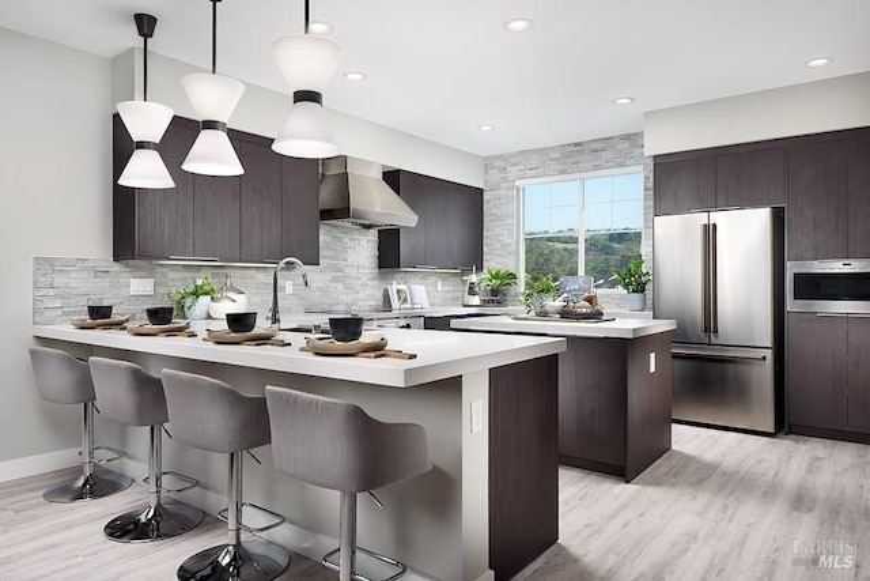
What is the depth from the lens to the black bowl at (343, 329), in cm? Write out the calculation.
Opposite edges: (328, 325), (363, 325)
Actual size parallel to the image plane ≈ 12.2 cm
Size in pixels = 363 - 328 = 35 px
Focal length ≈ 600 px
Depth = focal length · actual size / size in pixels = 600 · 12.2 / 35 = 209.1 cm
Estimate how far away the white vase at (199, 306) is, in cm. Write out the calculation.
Opposite edges: (184, 307), (209, 307)
Actual size parallel to the image plane ≈ 16.3 cm
Size in pixels = 209 - 184 = 25 px
Depth = focal length · actual size / size in pixels = 600 · 16.3 / 25 = 391.2 cm
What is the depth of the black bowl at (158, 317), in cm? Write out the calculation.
Opposite edges: (146, 315), (173, 315)
Actual size parallel to the image plane ≈ 14.2 cm
Size in pixels = 173 - 146 = 27 px
Depth = focal length · actual size / size in pixels = 600 · 14.2 / 27 = 315.6 cm
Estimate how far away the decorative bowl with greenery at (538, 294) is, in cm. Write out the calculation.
Opposite edges: (541, 275), (541, 314)
Actual size parallel to the image plane ≈ 27.9 cm
Size in pixels = 314 - 275 = 39 px
Depth = focal length · actual size / size in pixels = 600 · 27.9 / 39 = 429.2 cm
